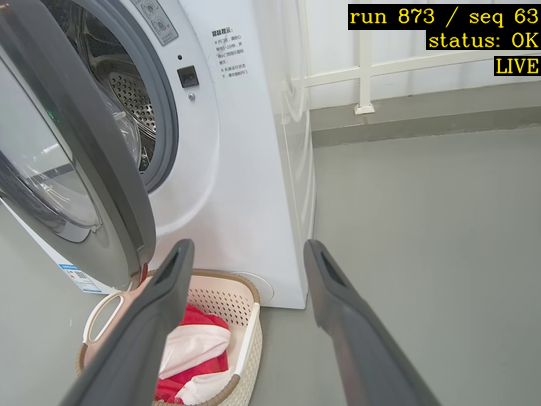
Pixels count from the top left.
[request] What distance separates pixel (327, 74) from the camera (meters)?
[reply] roughly 1.098 metres
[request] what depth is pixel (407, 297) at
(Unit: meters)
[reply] roughly 0.547 metres
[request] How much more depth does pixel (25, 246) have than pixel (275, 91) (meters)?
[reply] roughly 0.616 metres
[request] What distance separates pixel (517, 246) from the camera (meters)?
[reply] roughly 0.598 metres
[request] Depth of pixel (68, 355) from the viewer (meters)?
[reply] roughly 0.556 metres
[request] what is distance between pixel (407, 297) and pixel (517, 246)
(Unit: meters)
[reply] roughly 0.260 metres
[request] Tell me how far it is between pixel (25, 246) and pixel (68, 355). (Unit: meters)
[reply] roughly 0.659 metres
